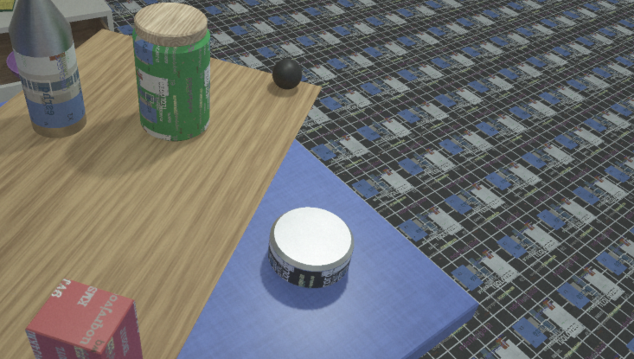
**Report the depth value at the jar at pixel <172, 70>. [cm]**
62.6 centimeters

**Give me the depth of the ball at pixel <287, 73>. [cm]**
78.5 centimeters

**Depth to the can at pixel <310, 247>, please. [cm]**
55.5 centimeters

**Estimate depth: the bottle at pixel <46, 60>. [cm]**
60.7 centimeters

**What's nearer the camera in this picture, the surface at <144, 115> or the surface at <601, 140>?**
the surface at <144, 115>

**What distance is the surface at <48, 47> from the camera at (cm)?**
59.9 centimeters

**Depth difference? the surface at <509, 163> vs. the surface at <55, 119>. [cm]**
158.1 centimeters

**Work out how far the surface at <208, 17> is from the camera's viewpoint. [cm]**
281.3 centimeters

